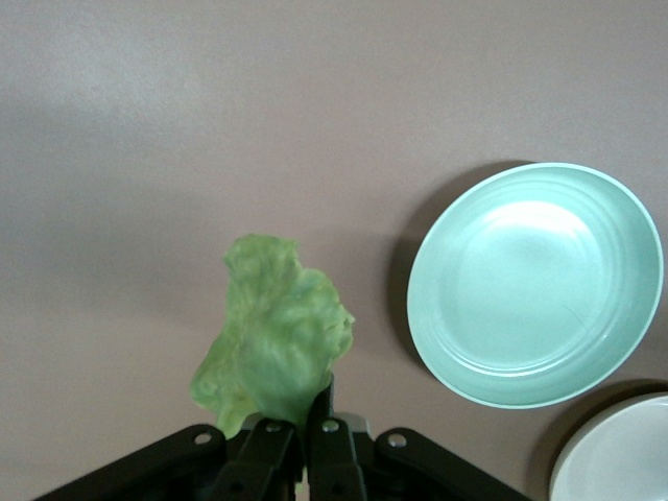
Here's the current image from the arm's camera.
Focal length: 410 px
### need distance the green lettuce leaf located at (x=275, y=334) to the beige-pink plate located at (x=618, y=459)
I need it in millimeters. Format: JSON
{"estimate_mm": 411}

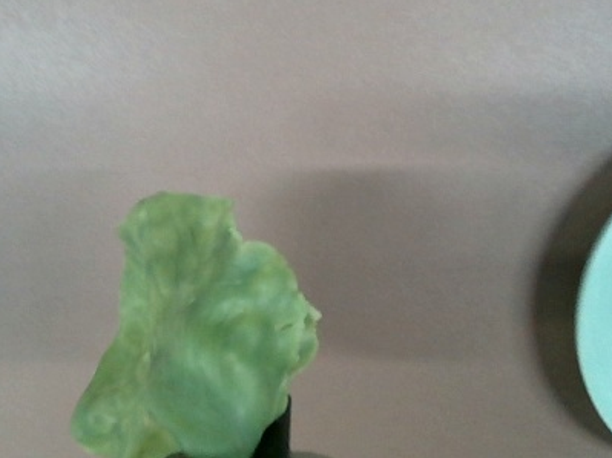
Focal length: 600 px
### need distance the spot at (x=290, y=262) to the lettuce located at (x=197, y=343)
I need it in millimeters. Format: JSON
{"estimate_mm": 186}

